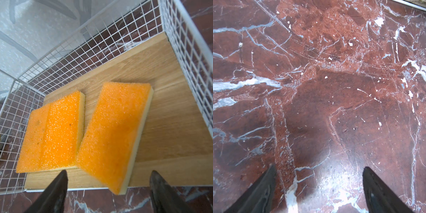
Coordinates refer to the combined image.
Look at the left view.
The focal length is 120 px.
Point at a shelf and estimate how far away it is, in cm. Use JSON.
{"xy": [171, 110], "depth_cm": 13.6}
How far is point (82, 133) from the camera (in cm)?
18.9
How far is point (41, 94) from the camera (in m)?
0.316
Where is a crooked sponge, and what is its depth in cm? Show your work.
Location: (116, 132)
Edges: (87, 126), (140, 141)
Span in pixels = sqrt((140 - 87)^2 + (141 - 126)^2) = 55 px
Physical span ≈ 7.1 cm
Distance from the camera = focal length * physical span / span in pixels = 120 * 7.1 / 55 = 15.5 cm
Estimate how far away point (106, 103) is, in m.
0.165
